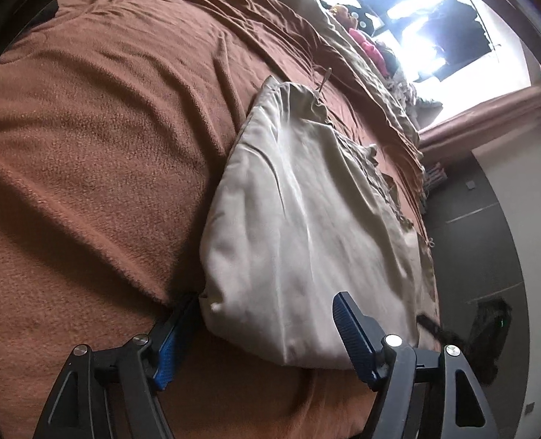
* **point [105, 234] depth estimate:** 8.1 centimetres
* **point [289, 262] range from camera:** 12.2 centimetres
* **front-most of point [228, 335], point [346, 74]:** point [228, 335]
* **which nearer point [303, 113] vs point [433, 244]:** point [303, 113]
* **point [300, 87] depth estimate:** 23.6 centimetres
